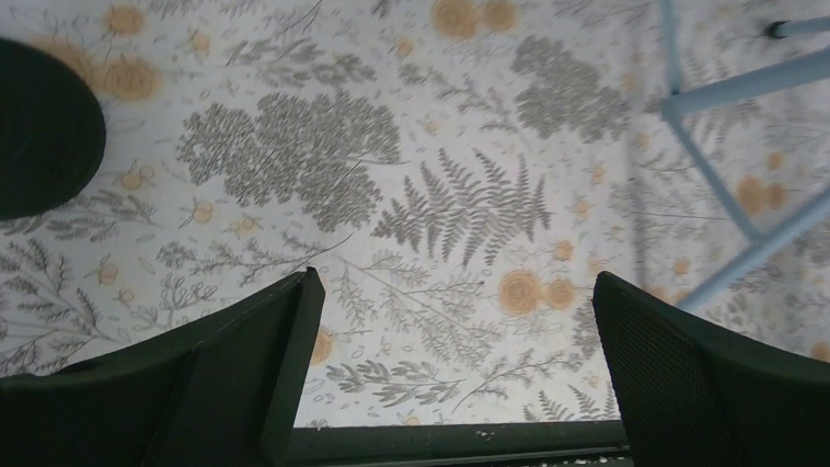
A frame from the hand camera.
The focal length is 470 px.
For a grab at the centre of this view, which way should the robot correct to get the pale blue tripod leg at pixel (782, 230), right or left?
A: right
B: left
A
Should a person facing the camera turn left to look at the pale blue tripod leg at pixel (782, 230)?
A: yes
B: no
A
